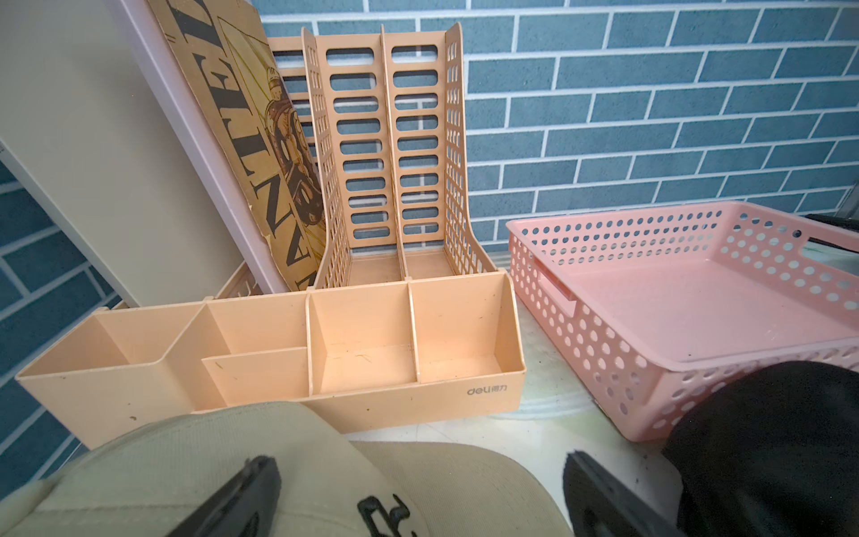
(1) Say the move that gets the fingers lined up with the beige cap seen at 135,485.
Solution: left 87 mm; down 4 mm
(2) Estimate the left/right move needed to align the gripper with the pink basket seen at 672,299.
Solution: right 315 mm
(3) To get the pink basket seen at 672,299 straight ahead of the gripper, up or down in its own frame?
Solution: down
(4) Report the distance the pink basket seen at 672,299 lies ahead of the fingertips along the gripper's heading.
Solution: 266 mm
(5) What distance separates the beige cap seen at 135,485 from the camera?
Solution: 92 mm
